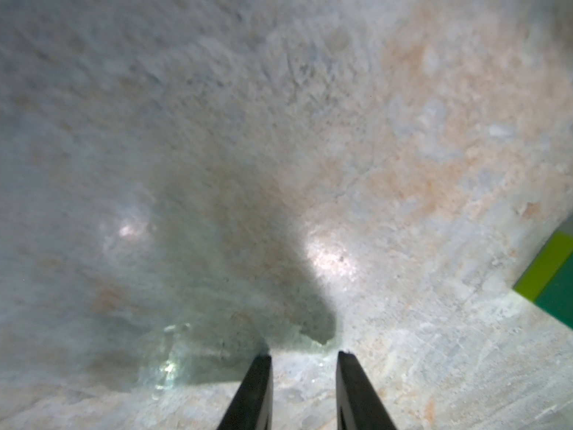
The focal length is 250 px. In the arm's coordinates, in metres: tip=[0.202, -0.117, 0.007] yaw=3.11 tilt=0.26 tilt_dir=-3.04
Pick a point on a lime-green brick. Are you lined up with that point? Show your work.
Lime-green brick: at (561, 244)
Where the gripper would land: (301, 356)
Gap right in the image ≈ 0.118 m
Gap up in the image ≈ 0.032 m
Image right, in the arm's axes = (cos(yaw), sin(yaw)) = (cos(3.11), sin(3.11)) = (-1.000, 0.032)
Image up, in the arm's axes = (-sin(yaw), cos(yaw)) = (-0.032, -1.000)
Move = gap right · image right + gap up · image up = 0.118 · (-1.000, 0.032) + 0.032 · (-0.032, -1.000) = (-0.119, -0.028) m
New position = tip + move = (0.202, -0.117) + (-0.119, -0.028) = (0.083, -0.145) m
Length of the move = √((-0.119)² + (-0.028)²) = 0.122 m
Lined up (within 0.02 m)? 0.122 ≥ 0.02, so no
